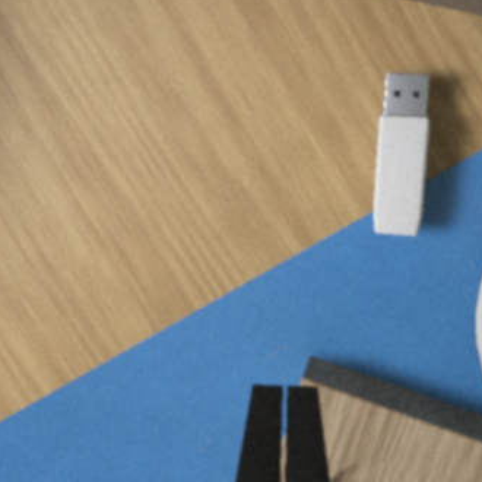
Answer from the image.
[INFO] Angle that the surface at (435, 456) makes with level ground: 0°
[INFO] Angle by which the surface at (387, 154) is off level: 2°
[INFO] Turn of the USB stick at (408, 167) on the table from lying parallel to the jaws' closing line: 89°
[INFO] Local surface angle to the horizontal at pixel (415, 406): 90°
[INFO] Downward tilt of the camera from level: 68°
